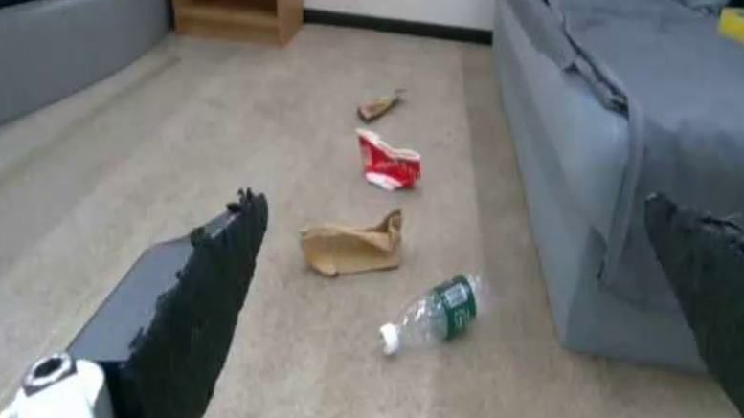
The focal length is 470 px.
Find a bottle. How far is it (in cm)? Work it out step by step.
Pixel: (432, 313)
Edges: (381, 343), (478, 295)
Apparent size = √((478 - 381)² + (343 - 295)²) = 108 px
Physical size ≈ 15.9 cm
Distance = focal length × physical size / apparent size = 470 × 15.9 / 108 = 69.2 cm
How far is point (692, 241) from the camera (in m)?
0.11
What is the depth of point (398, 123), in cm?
133.3
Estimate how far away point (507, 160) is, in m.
1.24
